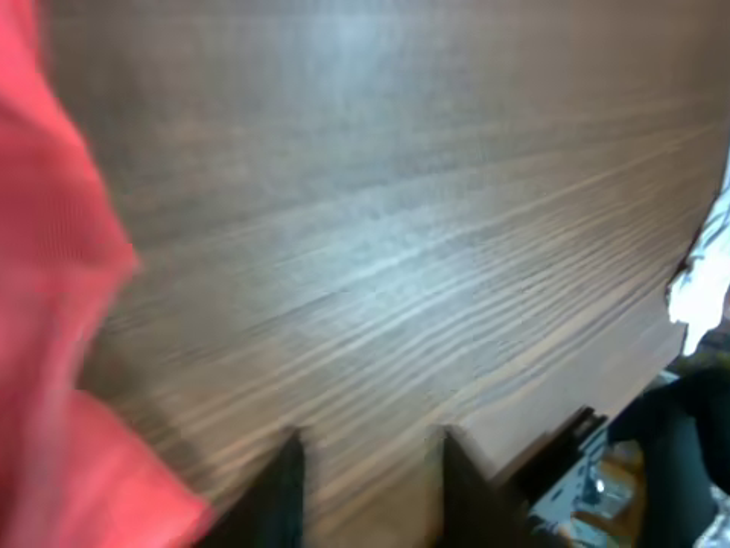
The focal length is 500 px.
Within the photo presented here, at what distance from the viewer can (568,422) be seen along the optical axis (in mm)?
419

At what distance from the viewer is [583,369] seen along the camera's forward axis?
40.4 centimetres

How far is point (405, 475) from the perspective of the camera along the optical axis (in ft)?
0.935

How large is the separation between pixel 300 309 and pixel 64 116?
0.104 meters

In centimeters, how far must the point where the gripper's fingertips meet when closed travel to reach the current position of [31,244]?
9.9

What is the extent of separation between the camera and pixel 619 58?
28.7 cm

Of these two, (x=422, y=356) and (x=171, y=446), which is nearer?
(x=171, y=446)

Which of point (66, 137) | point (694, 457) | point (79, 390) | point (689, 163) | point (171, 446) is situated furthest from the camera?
point (694, 457)

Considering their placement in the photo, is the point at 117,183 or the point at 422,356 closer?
the point at 117,183

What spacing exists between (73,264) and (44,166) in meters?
0.025

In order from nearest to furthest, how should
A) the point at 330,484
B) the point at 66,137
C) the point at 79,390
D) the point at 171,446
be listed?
the point at 66,137
the point at 79,390
the point at 171,446
the point at 330,484

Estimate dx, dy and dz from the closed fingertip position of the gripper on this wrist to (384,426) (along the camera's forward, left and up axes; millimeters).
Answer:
(161, -9, -45)

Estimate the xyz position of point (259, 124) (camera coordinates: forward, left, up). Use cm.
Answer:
(16.2, 3.5, 4.9)

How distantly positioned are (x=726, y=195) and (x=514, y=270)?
354 mm

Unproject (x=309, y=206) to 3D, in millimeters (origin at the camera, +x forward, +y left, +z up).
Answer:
(184, 21, 25)

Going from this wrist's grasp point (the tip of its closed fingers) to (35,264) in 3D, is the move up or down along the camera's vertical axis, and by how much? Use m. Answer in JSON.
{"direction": "up", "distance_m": 0.036}

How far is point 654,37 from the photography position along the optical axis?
0.306 metres

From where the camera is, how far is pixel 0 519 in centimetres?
13.3

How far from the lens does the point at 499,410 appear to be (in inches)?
13.09

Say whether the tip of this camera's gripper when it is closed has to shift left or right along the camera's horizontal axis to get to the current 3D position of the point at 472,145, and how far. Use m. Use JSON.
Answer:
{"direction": "right", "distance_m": 0.049}

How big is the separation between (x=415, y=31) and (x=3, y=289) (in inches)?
6.32

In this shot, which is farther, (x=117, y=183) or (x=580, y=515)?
(x=580, y=515)

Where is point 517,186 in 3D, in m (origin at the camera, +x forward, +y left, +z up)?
(0.263, -0.082, 0.047)

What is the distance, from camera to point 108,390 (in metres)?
0.159

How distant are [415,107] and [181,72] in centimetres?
9.5

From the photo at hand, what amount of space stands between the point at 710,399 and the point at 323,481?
1.423 metres

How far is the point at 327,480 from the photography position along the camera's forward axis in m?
0.241
